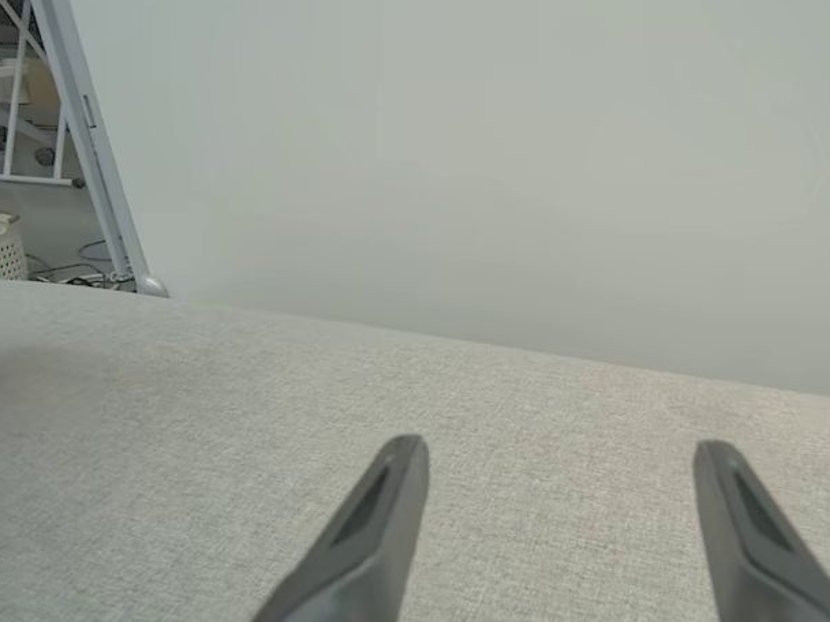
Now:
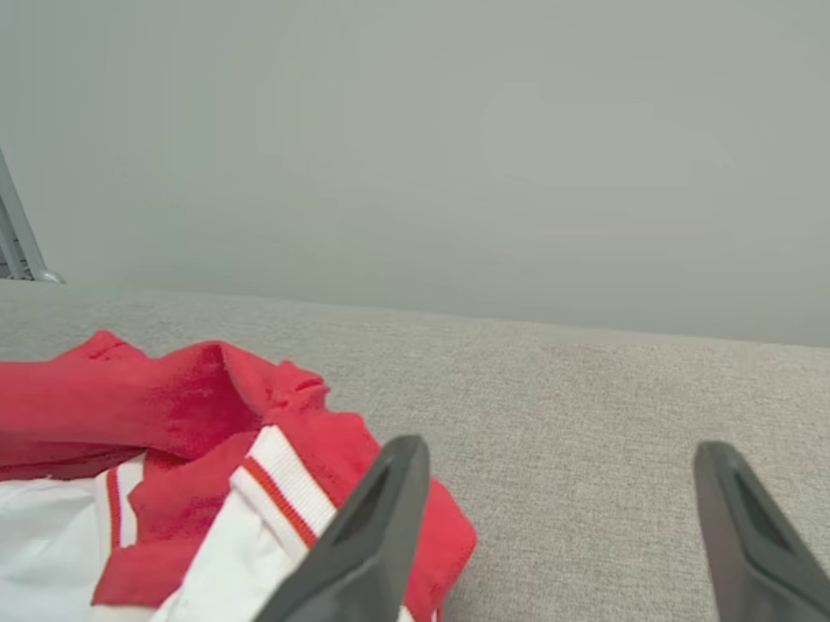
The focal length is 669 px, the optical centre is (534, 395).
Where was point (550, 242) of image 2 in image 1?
[661, 276]
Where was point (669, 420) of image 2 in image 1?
[822, 509]
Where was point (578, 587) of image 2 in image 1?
out of view
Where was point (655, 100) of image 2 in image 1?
[793, 130]
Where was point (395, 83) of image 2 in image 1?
[509, 104]
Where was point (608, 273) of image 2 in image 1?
[721, 313]
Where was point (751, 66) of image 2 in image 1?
out of view
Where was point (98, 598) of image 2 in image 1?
out of view
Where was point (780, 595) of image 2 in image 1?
on the gripper
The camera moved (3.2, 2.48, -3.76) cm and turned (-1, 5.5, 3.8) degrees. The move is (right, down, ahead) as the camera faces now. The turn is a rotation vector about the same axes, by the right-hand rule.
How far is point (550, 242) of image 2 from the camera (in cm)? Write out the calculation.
In image 1: (661, 276)
Lens distortion: small
Without the rotation = (661, 276) rotated by (1, -5.5, -3.8) degrees = (587, 260)
Parallax in x = 587 − 550 = 37 px
Pixels from centre = 587 − 534 = 53 px
Depth = (focal length × move right − pixels from centre × move ahead) / parallax = (669 × 3.2 − 53 × (-3.76)) / 37 = (2140.8 − (-199.28)) / 37 = 2340.08 / 37 = 63.2 cm
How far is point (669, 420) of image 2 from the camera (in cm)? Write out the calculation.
In image 1: (822, 509)
Lens distortion: small
Without the rotation = (822, 509) rotated by (1, -5.5, -3.8) degrees = (754, 477)
Parallax in x = 754 − 669 = 85 px
Pixels from centre = 754 − 534 = 220 px
Depth = (focal length × move right − pixels from centre × move ahead) / parallax = (669 × 3.2 − 220 × (-3.76)) / 85 = (2140.8 − (-827.2)) / 85 = 2968 / 85 = 34.9 cm
